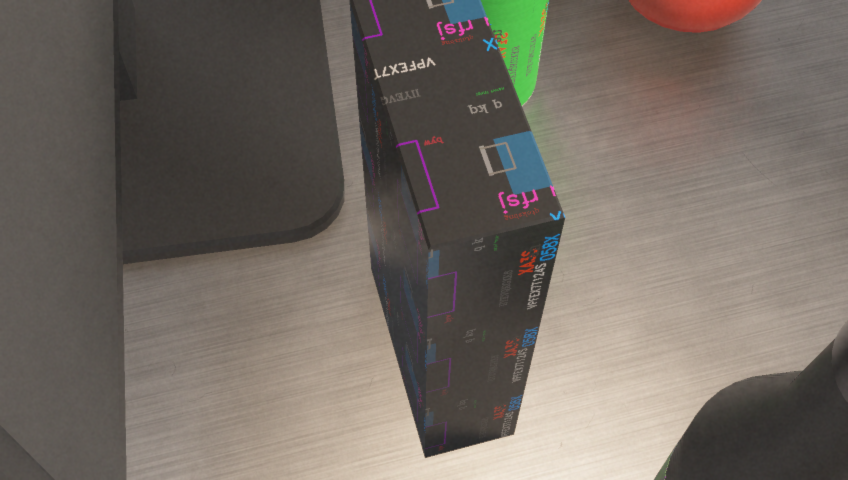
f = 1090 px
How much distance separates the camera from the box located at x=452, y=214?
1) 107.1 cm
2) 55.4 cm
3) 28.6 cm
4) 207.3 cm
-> 3
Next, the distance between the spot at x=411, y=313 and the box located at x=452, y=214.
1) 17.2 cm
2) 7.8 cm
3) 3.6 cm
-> 2
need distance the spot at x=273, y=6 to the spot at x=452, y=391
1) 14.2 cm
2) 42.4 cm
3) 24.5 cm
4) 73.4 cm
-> 3
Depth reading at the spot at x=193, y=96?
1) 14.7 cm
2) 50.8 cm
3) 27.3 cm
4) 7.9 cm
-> 2
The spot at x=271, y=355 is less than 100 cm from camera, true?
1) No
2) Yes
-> 2
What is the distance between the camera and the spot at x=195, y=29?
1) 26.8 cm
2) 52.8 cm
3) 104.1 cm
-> 2
